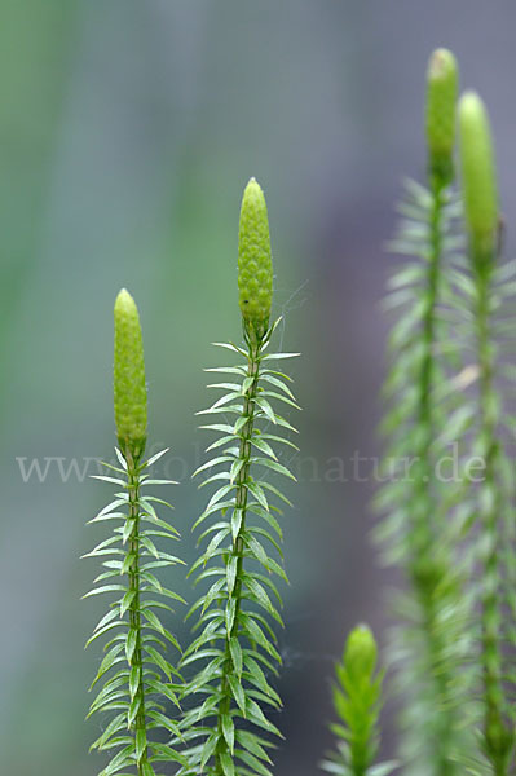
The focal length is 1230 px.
(1) Of the spot at pixel (426,373) and the yellow-green cone at (477,176), which lies nearer to the camera?
Solution: The yellow-green cone at (477,176)
(2) Find the real distance, not the image one, between the green stem at (492,532) and the club moss plant at (135,581).
Solution: 6.1 cm
(3) What is the depth value of the club moss plant at (135,581)?
Solution: 21.0 cm
